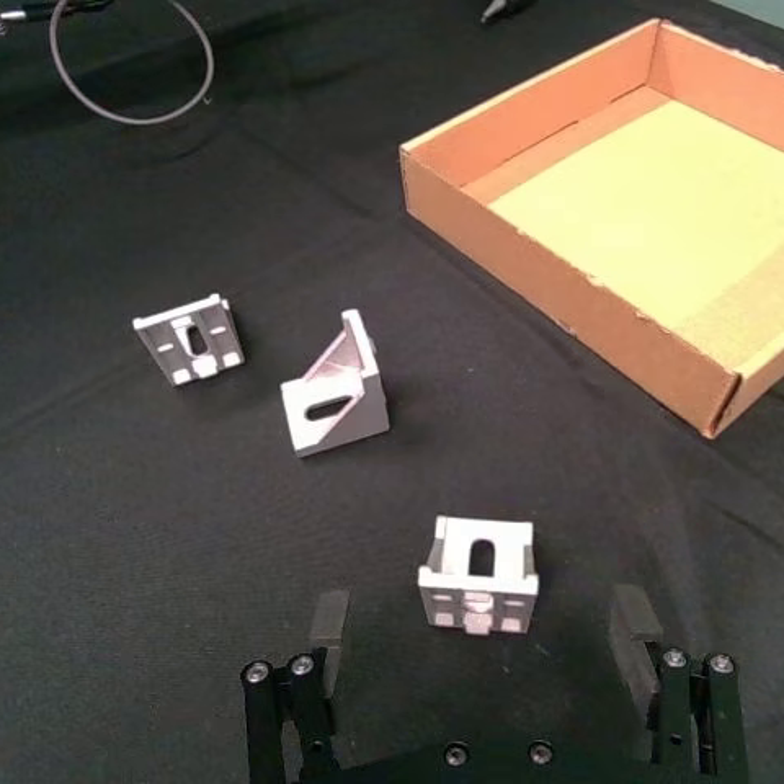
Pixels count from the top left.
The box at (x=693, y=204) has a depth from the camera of 34.6 cm.
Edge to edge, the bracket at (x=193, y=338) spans 3.5 cm.
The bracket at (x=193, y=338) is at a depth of 27.4 cm.
